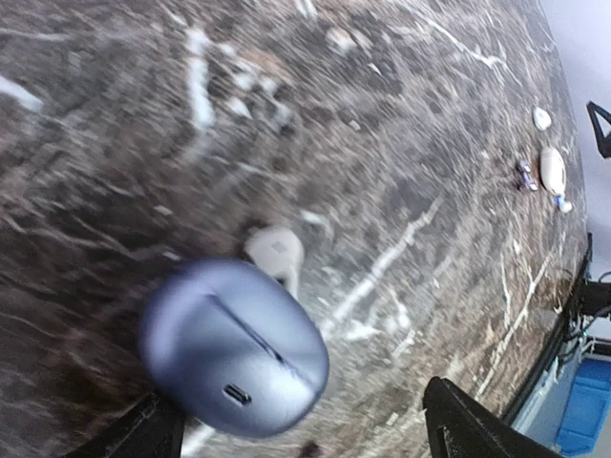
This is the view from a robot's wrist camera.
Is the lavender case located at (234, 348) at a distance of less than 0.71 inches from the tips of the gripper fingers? No.
